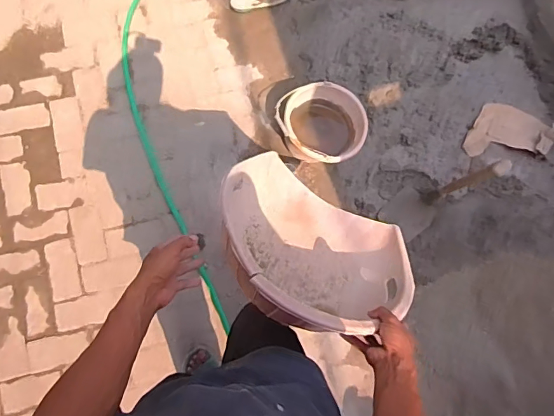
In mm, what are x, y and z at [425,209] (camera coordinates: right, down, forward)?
(597, 6, 1859)

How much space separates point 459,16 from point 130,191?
1620mm

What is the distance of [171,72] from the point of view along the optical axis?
1.73 m

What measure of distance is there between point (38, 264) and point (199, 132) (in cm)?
75.3

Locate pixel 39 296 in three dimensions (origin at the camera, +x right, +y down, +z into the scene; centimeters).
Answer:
(-82.2, 30.7, 148.1)

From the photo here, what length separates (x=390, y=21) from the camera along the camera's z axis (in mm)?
1879

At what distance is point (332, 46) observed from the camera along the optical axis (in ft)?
6.02

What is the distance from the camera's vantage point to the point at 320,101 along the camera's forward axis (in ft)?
5.51

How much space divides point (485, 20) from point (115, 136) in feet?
5.53

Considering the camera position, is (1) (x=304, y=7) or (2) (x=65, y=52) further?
(1) (x=304, y=7)

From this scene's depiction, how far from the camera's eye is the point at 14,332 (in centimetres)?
144.2

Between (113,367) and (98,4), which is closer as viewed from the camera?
(113,367)

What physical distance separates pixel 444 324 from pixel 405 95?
0.92 meters

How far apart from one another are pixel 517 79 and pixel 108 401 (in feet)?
7.12

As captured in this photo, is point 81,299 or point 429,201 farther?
point 429,201

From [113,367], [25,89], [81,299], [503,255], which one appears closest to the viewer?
[113,367]

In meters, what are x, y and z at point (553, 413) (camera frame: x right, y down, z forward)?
(0.994, 0.740, 1.694)

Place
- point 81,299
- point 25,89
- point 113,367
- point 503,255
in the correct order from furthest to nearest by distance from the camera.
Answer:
point 503,255 → point 25,89 → point 81,299 → point 113,367

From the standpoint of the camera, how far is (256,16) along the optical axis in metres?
1.84

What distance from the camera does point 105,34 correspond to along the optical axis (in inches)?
68.71

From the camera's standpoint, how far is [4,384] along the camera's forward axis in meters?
1.41

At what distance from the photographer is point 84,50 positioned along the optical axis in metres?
1.73

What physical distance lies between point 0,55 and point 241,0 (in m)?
1.00
